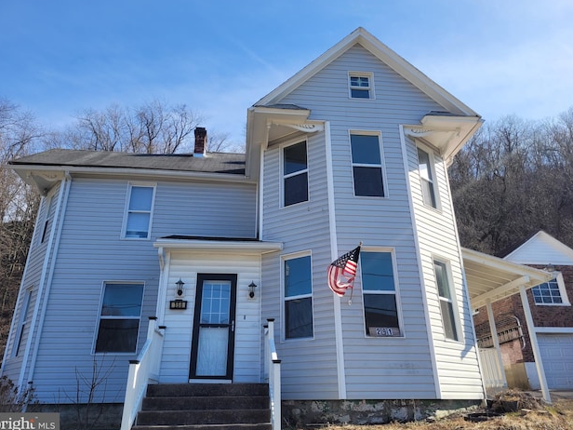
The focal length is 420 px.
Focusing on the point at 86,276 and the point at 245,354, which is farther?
the point at 86,276

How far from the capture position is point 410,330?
7.77m

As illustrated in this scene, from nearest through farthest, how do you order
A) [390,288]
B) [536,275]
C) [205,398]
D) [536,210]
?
[205,398], [390,288], [536,275], [536,210]

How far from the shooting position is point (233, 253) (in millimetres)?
8889

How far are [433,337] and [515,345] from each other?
11187 millimetres

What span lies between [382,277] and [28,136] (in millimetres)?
24146

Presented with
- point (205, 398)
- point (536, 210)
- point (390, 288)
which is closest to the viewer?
point (205, 398)

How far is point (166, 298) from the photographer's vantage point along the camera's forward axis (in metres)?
8.40

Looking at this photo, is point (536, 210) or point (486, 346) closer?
point (486, 346)

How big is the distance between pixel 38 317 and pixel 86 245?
2030 mm

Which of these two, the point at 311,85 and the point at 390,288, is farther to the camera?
the point at 311,85

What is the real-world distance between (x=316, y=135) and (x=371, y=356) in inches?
194

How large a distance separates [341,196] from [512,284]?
5.06m

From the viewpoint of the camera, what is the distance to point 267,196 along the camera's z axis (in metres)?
9.61

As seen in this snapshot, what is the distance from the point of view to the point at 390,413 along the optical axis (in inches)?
281

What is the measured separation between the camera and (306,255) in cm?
856

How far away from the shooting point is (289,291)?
849 centimetres

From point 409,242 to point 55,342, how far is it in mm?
8476

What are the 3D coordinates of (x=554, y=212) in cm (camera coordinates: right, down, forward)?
(1768, -15, 2747)

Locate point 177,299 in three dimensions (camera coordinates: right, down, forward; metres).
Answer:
(-2.22, 1.71, 8.44)

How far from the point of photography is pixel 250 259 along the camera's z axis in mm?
8962

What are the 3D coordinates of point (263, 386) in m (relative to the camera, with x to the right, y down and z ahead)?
(-0.39, 2.92, 7.09)

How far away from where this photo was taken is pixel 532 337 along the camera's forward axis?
384 inches
